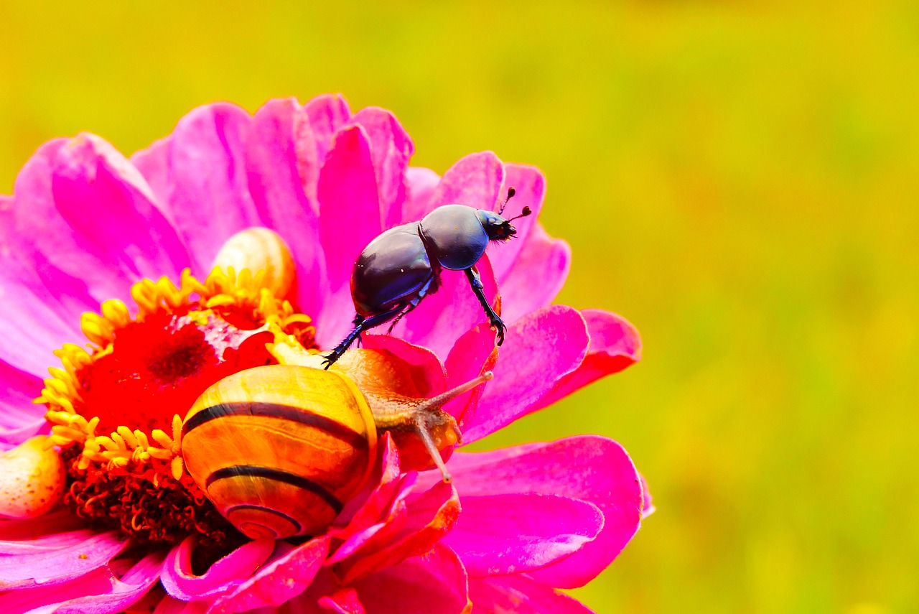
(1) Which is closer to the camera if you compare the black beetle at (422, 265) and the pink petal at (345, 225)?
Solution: black beetle
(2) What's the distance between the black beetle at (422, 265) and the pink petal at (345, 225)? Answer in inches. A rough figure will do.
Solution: 1
